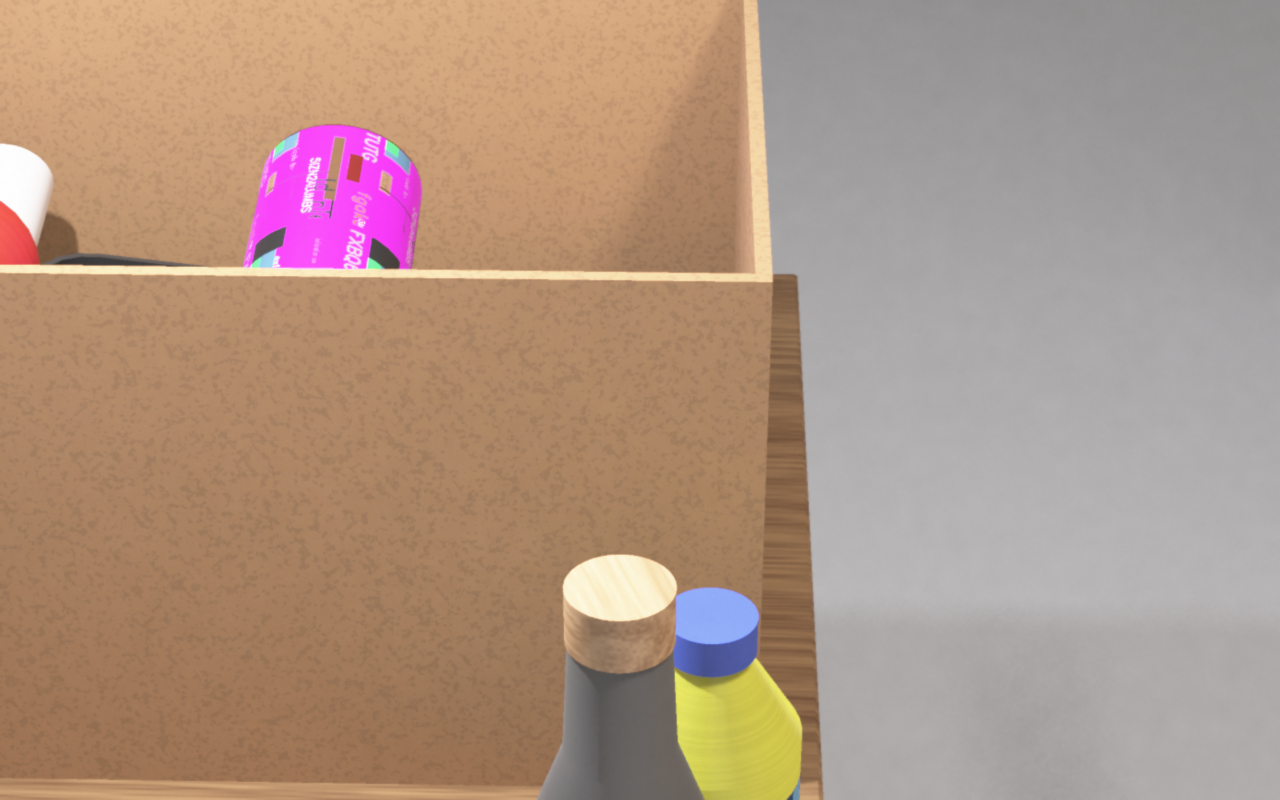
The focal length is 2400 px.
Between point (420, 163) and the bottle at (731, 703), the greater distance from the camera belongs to point (420, 163).
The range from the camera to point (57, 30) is 107.8 cm.
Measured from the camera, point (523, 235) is 112.6 cm away.
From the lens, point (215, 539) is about 86.1 cm away.
